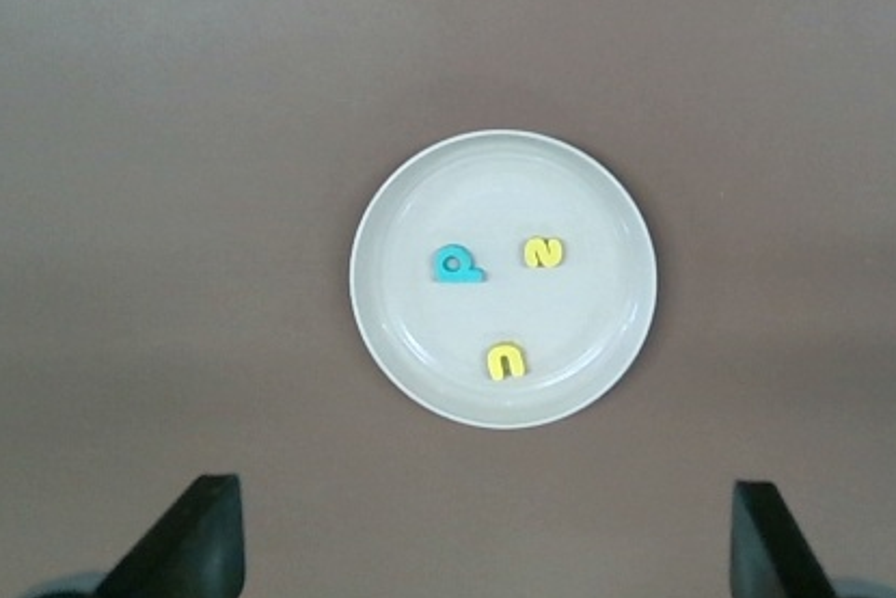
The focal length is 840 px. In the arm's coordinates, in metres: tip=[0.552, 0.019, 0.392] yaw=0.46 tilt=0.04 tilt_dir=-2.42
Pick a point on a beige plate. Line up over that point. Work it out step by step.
Beige plate: at (417, 322)
Going straight down, the gripper lands at: (550, 211)
Error right in the picture ≈ -0.091 m
Error up in the picture ≈ -0.075 m
Picture right, in the arm's axes = (cos(yaw), sin(yaw)) = (cos(0.46), sin(0.46)) = (0.896, 0.444)
Picture up, in the arm's axes = (-sin(yaw), cos(yaw)) = (-0.444, 0.896)
Move = error right × picture right + error up × picture up = -0.091 × (0.896, 0.444) + (-0.075) × (-0.444, 0.896) = (-0.048, -0.108) m
Goal = tip + move = (0.552, 0.019) + (-0.048, -0.108) = (0.504, -0.089) m
Length of the move = √((-0.048)² + (-0.108)²) = 0.118 m
Lined up to begin with (within 0.02 m)? 0.118 ≥ 0.02, so no
